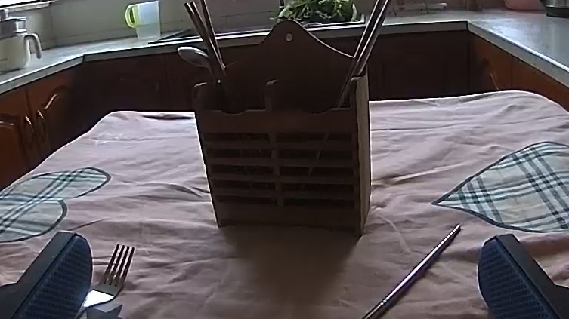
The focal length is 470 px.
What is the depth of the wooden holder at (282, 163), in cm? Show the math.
Real size ≈ 18.9 cm
Opposite edges: (281, 22), (281, 225)
Size in the image = 225 - 22 = 203 px
Distance from the camera = focal length · real size / size in the image = 470 · 18.9 / 203 = 43.8 cm
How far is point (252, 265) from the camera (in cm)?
36.0
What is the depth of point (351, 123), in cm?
37.1
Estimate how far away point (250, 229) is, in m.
0.419
